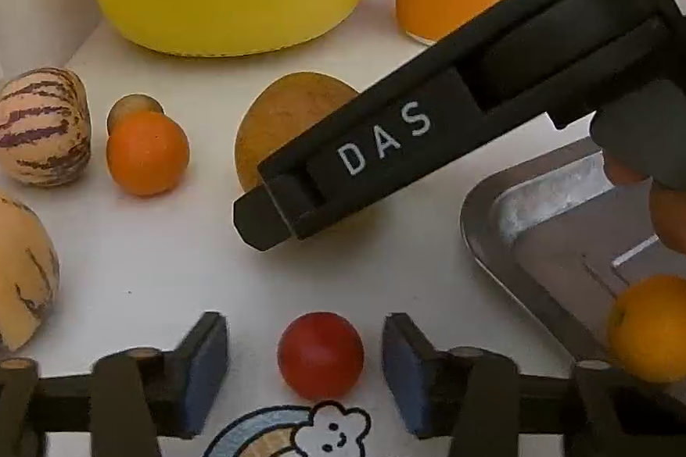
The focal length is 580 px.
the red cherry-sized fruit at (319, 348), width
[A] 0.9 inches
[B] 0.3 inches
[C] 0.5 inches
[D] 1.5 inches
Answer:
[A] 0.9 inches
Say the depth of the metal tray at (562, 239).
[A] 8.0 inches
[B] 2.3 inches
[C] 4.3 inches
Answer:
[A] 8.0 inches
The red cherry-sized fruit at (319, 348) and the metal tray at (562, 239): distance?
[A] 4.4 inches
[B] 2.6 inches
[C] 7.6 inches
[D] 1.5 inches
Answer:
[A] 4.4 inches
Tell me how far into the scene the brown fruit at (297, 101) sits, measured from the camera.
[A] 2.0 inches
[B] 3.9 inches
[C] 7.6 inches
Answer:
[C] 7.6 inches
